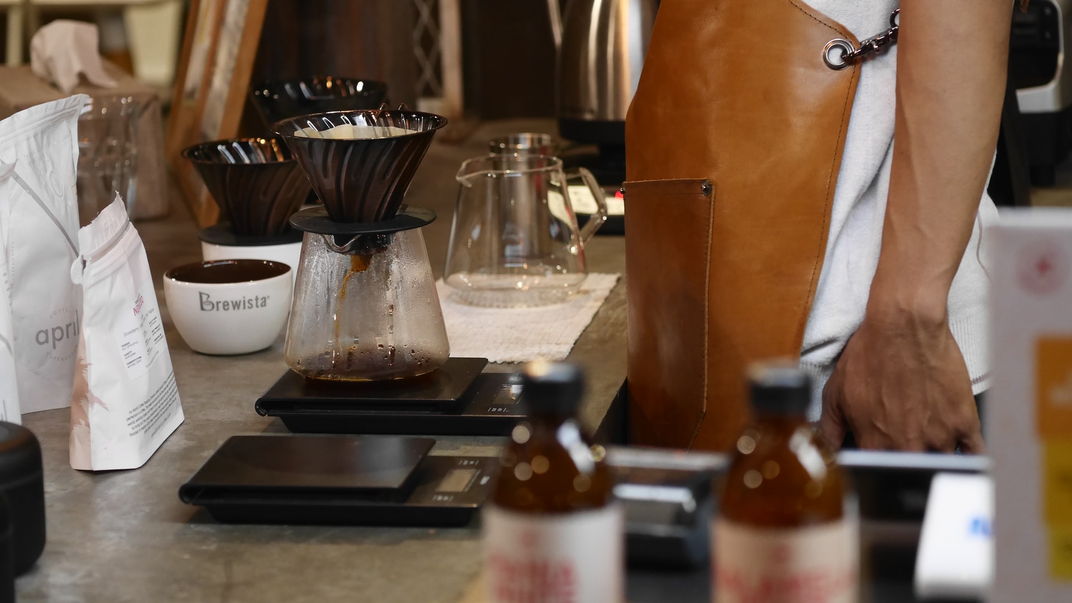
[request] Tell me if the digital coffee scale at [338, 481] is nearer to the camera than 0.56 metres. Write 1 for yes and 0 for no.
[reply] 0
[request] i need the depth for the spot at pixel [617, 33]
A rough figure will do.
[reply] 1.92 metres.
[request] What's the camera depth reading for the white coffee bag at [120, 351]? A rough figure will do.
[reply] Estimated at 1.11 metres.
[request] How much more distant from the viewpoint is the white cloth napkin at [521, 325] than the black scale platform at [401, 402]? A rough figure will do.
[reply] My estimate is 0.27 metres.
[request] Is the spot at pixel [580, 22] at a shallower depth than the spot at pixel [455, 497]? Write 1 for yes and 0 for no.
[reply] 0
[request] Need depth of the spot at pixel [1036, 442] from the camera. A rough figure will do.
[reply] I'd estimate 0.73 metres.
[request] Please compute the straight-line distance between the black scale platform at [401, 402] and the digital coffee scale at [338, 481]. A rough figure will do.
[reply] 0.16 metres or so.
